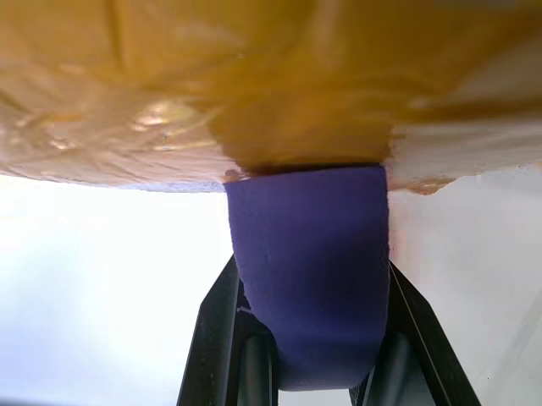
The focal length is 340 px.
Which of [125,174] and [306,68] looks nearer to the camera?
[306,68]

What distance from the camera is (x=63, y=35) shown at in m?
0.033

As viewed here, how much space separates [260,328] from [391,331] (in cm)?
2.5

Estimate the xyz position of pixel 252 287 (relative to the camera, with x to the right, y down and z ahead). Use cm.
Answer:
(-0.3, 1.5, 6.1)

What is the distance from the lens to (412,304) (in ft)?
0.228

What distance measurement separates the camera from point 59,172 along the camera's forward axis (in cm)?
7.7

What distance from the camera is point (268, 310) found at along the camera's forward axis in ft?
0.201

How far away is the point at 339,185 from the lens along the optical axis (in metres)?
0.056

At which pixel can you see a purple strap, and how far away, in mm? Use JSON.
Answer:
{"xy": [309, 255], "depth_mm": 58}

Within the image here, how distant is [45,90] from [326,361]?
2.54 inches

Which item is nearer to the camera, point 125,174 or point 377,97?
point 377,97

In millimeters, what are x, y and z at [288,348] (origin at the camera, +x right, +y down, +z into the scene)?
(4, 27, 63)

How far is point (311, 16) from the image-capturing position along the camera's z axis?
3.1 centimetres

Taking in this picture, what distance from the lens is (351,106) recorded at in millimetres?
44

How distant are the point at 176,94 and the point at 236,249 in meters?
0.030

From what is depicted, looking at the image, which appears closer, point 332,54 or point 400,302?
point 332,54

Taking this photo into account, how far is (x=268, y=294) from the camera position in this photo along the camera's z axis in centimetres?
6.1
